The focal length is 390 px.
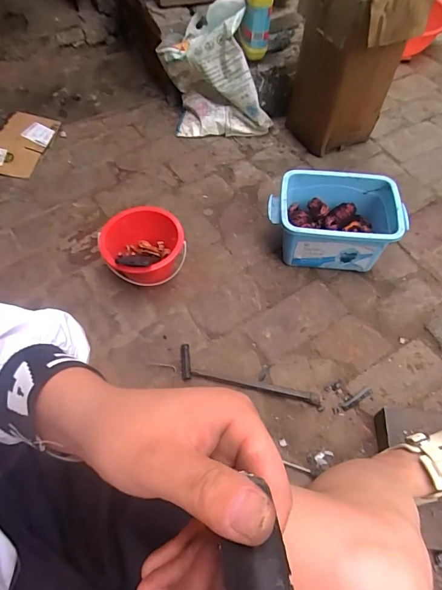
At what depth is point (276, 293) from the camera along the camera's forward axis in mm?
933

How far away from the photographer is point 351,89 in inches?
37.92

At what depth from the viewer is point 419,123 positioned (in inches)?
47.27

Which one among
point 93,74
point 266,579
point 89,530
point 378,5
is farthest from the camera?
point 93,74

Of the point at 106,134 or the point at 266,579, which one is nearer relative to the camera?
the point at 266,579

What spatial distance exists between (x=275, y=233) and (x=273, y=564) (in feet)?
3.017

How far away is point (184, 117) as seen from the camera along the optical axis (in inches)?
48.65

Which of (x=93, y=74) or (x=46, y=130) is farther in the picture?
(x=93, y=74)

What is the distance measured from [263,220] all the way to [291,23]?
67.8 centimetres

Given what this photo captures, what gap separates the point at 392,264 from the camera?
952 millimetres

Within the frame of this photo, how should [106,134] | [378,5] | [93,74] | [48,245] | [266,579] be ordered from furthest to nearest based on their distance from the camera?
[93,74]
[106,134]
[48,245]
[378,5]
[266,579]

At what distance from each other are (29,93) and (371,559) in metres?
1.587

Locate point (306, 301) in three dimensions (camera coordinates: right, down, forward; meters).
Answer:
(0.201, 0.016, 0.917)

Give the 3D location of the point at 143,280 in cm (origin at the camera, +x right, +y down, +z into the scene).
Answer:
(-17.9, -3.3, 89.8)

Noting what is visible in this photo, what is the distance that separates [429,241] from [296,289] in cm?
36.8

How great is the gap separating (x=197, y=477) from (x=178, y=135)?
1.236 metres

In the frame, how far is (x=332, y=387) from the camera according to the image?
811 mm

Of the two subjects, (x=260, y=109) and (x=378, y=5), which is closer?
(x=378, y=5)

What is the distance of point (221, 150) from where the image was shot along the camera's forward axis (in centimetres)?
118.5

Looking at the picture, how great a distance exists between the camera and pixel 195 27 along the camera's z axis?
1.079m

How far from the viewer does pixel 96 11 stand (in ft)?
4.682

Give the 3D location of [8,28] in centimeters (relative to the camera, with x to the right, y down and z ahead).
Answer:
(-74.8, -93.6, 137.4)

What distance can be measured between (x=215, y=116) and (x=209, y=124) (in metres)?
0.032
